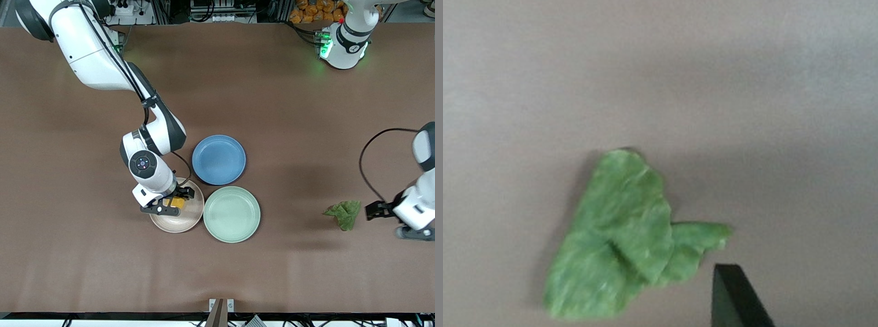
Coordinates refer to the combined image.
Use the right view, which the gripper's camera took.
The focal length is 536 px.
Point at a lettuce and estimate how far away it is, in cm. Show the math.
Pixel: (628, 240)
Endpoints: (565, 318), (665, 197)
Size in the image = √((665 - 565)² + (318 - 197)²) = 157 px
Real size ≈ 10.1 cm
Depth = focal length × real size / size in the image = 536 × 10.1 / 157 = 34.5 cm
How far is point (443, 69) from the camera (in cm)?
35.9
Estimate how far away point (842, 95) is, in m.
0.367
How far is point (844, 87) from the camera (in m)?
0.367
